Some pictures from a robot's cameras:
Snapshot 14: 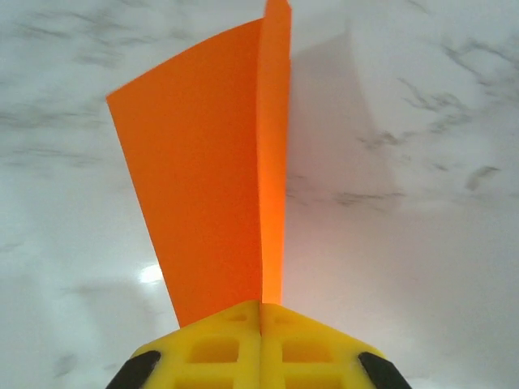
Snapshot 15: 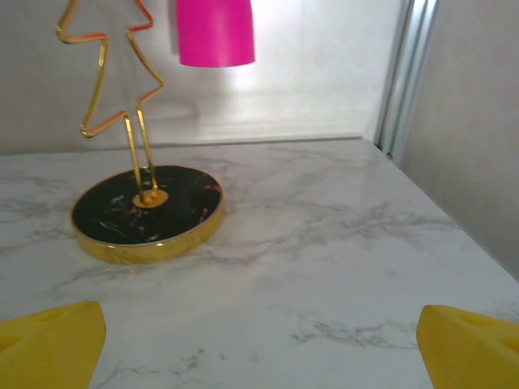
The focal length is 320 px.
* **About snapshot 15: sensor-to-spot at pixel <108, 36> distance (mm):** 415
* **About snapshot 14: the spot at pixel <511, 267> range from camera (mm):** 136
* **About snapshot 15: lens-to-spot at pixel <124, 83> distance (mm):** 450
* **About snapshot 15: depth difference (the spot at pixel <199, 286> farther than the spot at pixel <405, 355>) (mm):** 49
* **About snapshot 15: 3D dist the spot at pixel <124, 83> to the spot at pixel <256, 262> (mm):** 333
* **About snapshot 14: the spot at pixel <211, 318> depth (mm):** 79
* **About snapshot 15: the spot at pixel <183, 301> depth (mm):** 252
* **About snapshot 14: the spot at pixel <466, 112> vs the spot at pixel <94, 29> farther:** spot at pixel <94, 29>
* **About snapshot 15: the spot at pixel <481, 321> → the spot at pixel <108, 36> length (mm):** 486
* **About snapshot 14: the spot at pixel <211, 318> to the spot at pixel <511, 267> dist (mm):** 133
